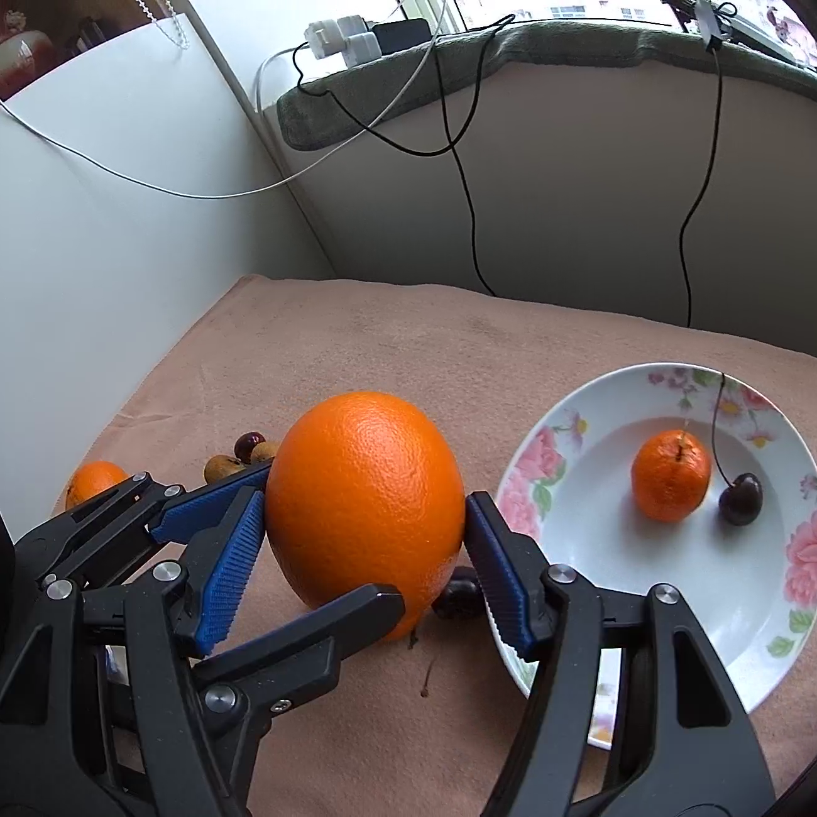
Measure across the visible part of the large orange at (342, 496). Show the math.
True span: about 5.8 cm
Endpoints: (271, 469), (460, 543)
Span in pixels = sqrt((460 - 271)^2 + (543 - 469)^2) = 203 px
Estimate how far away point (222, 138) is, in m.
0.393
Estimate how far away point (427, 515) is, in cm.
9.5
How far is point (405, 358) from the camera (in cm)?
27.3
